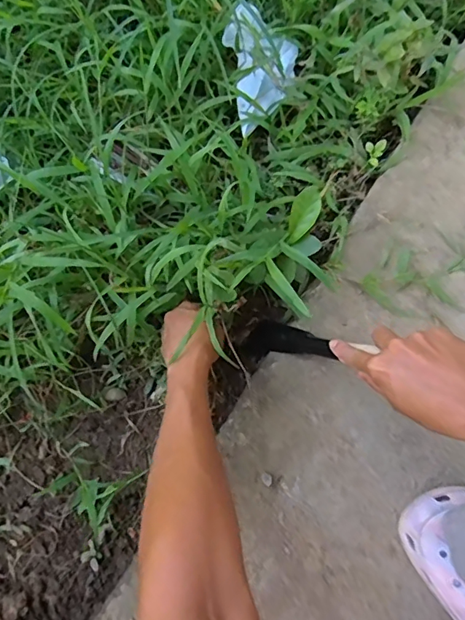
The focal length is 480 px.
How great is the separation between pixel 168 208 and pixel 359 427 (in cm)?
34.2

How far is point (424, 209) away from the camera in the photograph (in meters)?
0.568

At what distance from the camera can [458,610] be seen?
452mm

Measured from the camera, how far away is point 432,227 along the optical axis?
1.851 feet

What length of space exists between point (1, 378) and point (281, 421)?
31.8cm

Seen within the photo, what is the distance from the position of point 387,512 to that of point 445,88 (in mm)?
488

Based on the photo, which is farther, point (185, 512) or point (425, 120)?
point (425, 120)

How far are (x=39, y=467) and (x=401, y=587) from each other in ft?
1.391

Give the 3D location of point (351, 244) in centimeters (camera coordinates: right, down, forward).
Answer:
(13.9, -7.7, 56.1)

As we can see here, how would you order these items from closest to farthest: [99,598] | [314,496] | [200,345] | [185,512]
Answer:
[185,512] < [200,345] < [314,496] < [99,598]

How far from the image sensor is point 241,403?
1.746ft

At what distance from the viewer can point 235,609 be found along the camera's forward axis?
0.924ft

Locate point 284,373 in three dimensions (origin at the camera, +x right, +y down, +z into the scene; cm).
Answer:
(5.8, 6.9, 53.5)

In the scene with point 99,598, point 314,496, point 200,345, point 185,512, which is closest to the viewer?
point 185,512

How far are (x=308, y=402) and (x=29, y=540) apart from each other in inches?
14.70

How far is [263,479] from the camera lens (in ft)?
1.682

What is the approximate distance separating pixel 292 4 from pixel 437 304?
43.3cm

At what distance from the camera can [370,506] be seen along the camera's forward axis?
50.8 centimetres

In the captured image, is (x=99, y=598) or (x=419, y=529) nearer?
(x=419, y=529)

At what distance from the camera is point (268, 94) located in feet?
2.022

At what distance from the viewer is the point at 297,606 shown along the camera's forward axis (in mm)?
488

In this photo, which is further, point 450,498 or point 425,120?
point 425,120

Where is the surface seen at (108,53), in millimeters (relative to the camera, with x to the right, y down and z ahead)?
(-148, -307, 562)
